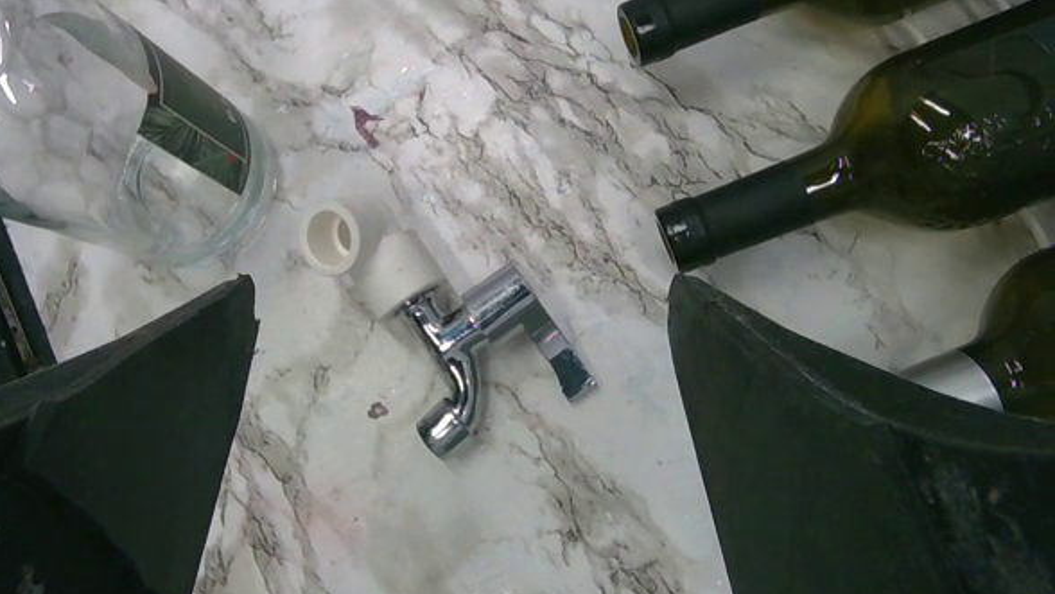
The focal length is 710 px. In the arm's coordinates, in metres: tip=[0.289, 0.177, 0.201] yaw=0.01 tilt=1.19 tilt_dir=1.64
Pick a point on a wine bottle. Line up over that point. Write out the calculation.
Wine bottle: at (941, 140)
Where the gripper would land: (544, 370)
Error right in the image ≈ 0.155 m
Error up in the image ≈ 0.070 m
Image right, in the arm's axes = (cos(yaw), sin(yaw)) = (cos(0.01), sin(0.01)) = (1.000, 0.010)
Image up, in the arm's axes = (-sin(yaw), cos(yaw)) = (-0.010, 1.000)
Move = error right × image right + error up × image up = 0.155 × (1.000, 0.010) + 0.070 × (-0.010, 1.000) = (0.154, 0.072) m
New position = tip + move = (0.289, 0.177) + (0.154, 0.072) = (0.443, 0.249) m
Distance to move = √(0.154² + 0.072²) = 0.170 m
Lined up to begin with (within 0.02 m)? 0.170 ≥ 0.02, so no
